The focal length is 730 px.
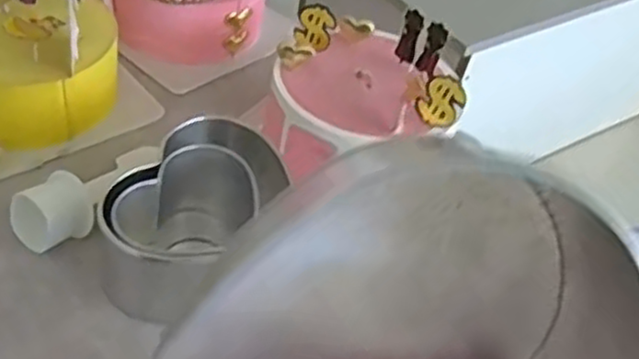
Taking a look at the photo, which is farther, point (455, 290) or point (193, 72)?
point (193, 72)

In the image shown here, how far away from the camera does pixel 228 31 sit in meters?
0.792

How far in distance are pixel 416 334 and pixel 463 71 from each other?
0.799 m

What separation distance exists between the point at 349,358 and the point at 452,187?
9.2 centimetres

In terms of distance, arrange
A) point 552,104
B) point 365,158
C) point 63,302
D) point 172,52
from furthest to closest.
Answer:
point 552,104 → point 172,52 → point 63,302 → point 365,158

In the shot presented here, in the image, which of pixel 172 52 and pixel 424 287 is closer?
pixel 424 287

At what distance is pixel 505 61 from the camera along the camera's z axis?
44.79 inches

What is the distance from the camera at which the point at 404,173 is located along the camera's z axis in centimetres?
31.9

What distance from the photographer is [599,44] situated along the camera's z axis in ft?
4.128

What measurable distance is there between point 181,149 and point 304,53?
16.4 centimetres

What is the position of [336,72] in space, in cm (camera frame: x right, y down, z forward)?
(1.6, -10.9, 73.5)

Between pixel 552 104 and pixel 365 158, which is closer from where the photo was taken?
pixel 365 158

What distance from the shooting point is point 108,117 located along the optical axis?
705 mm

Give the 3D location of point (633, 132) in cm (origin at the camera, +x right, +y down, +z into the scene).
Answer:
(66.7, -10.5, 167.7)

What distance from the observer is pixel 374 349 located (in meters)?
0.344

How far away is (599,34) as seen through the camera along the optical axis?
1.227 meters

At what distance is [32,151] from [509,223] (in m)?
0.478

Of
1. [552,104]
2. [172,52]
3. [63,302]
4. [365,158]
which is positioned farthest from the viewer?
[552,104]

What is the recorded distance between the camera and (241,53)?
826 mm

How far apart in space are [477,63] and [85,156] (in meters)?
0.645

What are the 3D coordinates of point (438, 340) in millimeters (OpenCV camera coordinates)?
(52, 72, 342)

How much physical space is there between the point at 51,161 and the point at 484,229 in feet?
1.513

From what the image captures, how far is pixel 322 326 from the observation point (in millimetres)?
341
